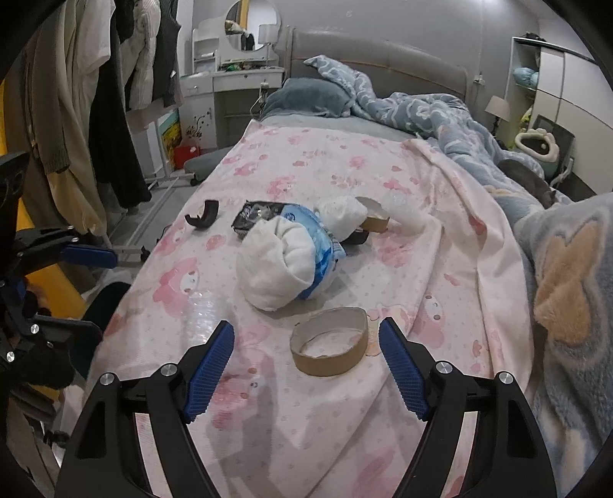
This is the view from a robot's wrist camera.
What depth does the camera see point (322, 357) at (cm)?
13.1
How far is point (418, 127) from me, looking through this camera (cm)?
73.5
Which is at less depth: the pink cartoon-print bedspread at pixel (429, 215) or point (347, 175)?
pink cartoon-print bedspread at pixel (429, 215)
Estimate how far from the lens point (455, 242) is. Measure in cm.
26.9
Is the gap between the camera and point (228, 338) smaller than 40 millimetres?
No
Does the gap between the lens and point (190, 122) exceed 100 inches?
No
